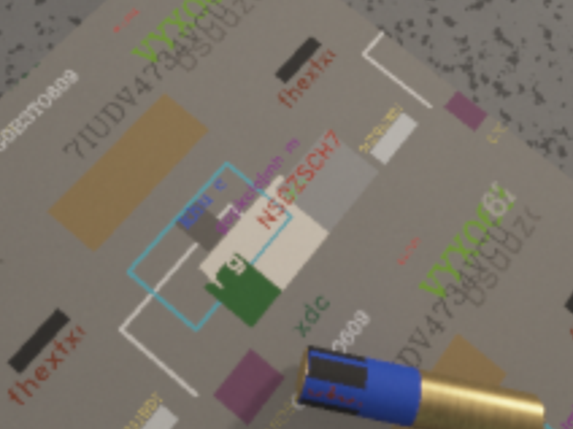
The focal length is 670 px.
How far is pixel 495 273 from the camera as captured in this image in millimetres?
139

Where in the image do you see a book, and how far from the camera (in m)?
(158, 333), 0.128 m

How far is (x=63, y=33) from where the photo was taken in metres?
0.158

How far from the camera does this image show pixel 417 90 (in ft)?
0.479

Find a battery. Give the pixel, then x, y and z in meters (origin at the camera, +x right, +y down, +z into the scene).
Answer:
[420, 400], at (0.024, 0.033, 0.121)

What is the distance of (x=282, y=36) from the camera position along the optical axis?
0.475ft

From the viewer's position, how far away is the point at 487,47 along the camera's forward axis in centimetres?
17.2

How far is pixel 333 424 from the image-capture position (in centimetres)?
12.8

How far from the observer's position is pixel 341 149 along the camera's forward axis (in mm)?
141

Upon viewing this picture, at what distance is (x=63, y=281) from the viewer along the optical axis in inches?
5.03
